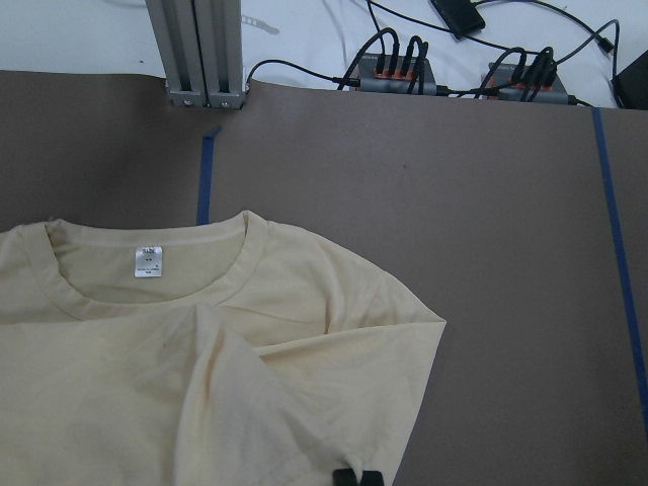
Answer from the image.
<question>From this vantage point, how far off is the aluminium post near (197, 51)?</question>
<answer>36.1 cm</answer>
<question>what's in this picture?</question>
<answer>A cream shirt lies partly folded on a dark table, with a metal post and some cabled electronics behind it.</answer>
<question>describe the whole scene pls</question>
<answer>A cream round-neck garment with a small white label inside the collar is spread on a dark brownish-grey tabletop, with dark gripper tips touching it at the bottom edge. Blue tape lines mark the table. Along the top there's a metal extrusion post and grey hub-like boxes with black cables plugged in, against a white surface.</answer>
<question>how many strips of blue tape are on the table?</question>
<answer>Two</answer>
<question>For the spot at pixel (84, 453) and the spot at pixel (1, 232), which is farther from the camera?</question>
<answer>The spot at pixel (1, 232)</answer>
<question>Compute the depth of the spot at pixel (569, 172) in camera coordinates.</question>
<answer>47.6 cm</answer>
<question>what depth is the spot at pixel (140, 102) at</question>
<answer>42.8 cm</answer>
